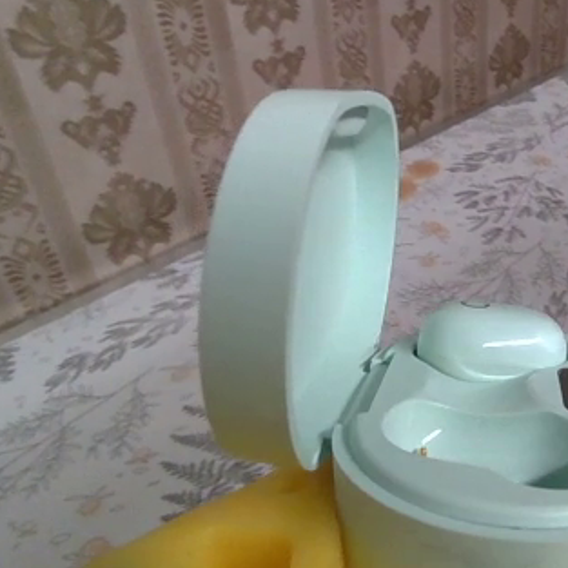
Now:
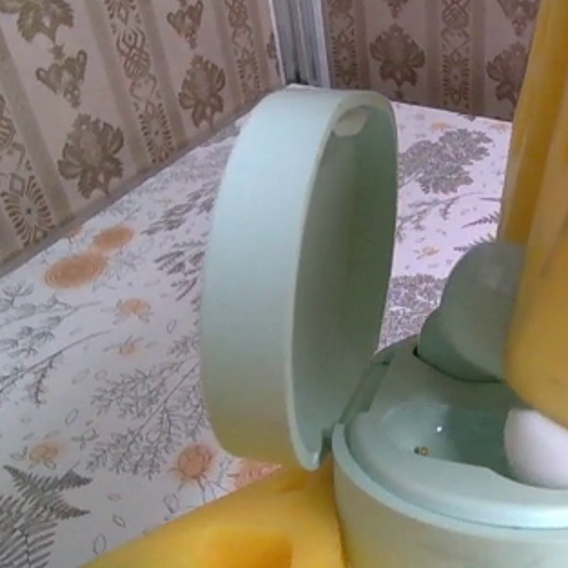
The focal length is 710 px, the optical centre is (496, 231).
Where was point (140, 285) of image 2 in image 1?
[441, 212]
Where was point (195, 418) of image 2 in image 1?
hidden
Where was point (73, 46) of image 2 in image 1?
[422, 1]
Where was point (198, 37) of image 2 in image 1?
[516, 8]
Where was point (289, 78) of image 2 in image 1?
out of view
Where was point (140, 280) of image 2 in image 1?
[442, 208]
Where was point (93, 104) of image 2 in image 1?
[425, 53]
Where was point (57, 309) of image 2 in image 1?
hidden
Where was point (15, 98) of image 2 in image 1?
[373, 38]
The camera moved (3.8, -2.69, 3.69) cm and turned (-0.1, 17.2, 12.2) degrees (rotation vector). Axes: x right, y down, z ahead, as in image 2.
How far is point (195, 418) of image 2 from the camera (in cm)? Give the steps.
In image 1: hidden, so can't triangulate
Depth ≈ 39.6 cm
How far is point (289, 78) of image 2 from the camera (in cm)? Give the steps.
In image 1: out of view, so can't triangulate
Depth ≈ 81.9 cm
